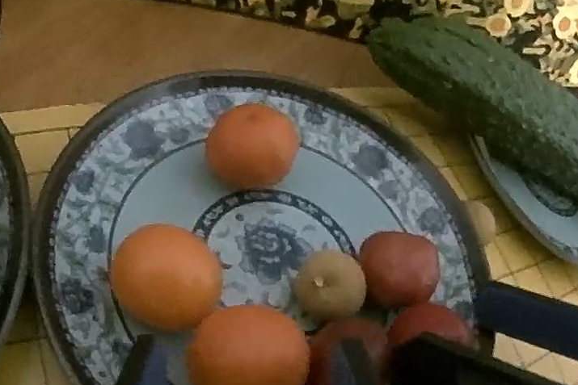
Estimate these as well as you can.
For my lab report, what is the width of the orange located at (165,275)? [centimetres] Answer in a sentence.
The breadth of the orange located at (165,275) is about 3.4 cm.
Could you check which is nearer to the camera, the orange located at (165,275) or the big plate located at (133,169)? Answer in a sentence.
Of the orange located at (165,275) and the big plate located at (133,169), nearest the camera position is the orange.
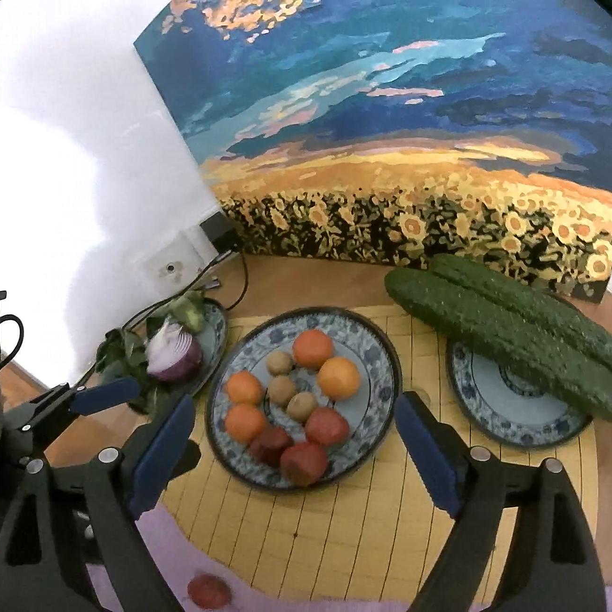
Could you check which is nearer to the camera, the orange located at (338,379) or the blue-patterned plate located at (359,341)? Answer in a sentence.
Of the orange located at (338,379) and the blue-patterned plate located at (359,341), nearest the camera position is the orange.
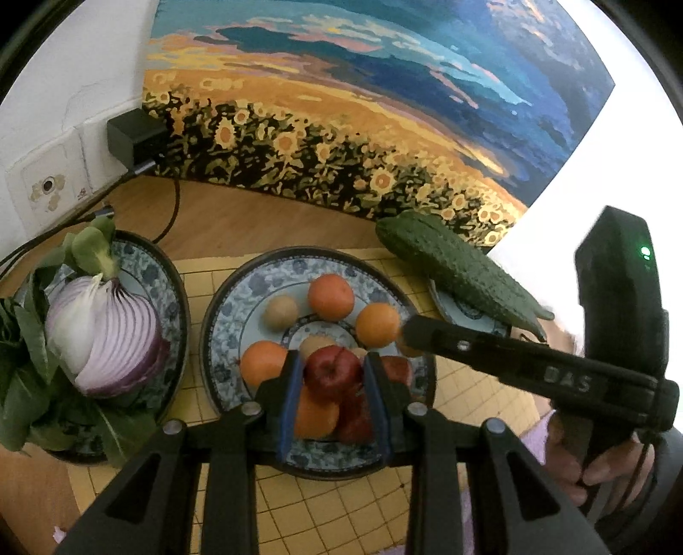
Could you check which is nearer to the camera, the red apple located at (333,372) or the blue-patterned fruit plate located at (233,322)? Answer in a sentence.
Of the red apple located at (333,372) and the blue-patterned fruit plate located at (233,322), nearest the camera position is the red apple.
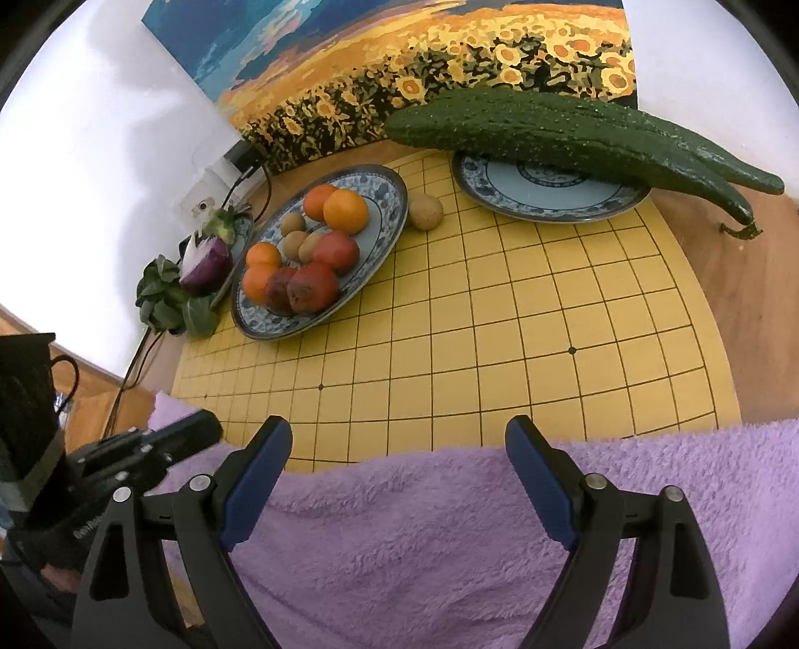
Could you check which is nearer to the camera, the orange located at (345,208) or the fluffy lilac towel located at (420,550)? Answer in a sentence.
Of the orange located at (345,208) and the fluffy lilac towel located at (420,550), nearest the camera position is the fluffy lilac towel.
